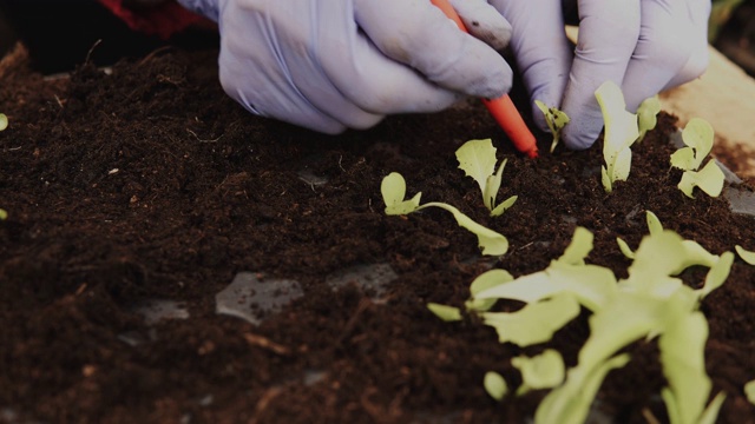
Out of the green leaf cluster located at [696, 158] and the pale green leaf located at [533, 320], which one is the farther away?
The green leaf cluster

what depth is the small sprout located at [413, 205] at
37.3 cm

